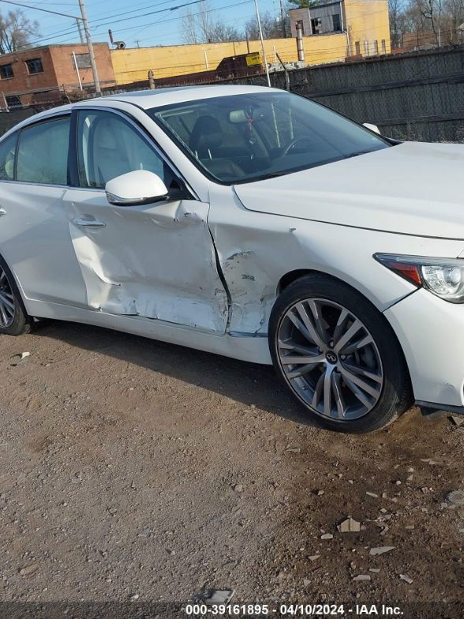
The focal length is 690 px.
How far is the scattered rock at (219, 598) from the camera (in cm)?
253.3
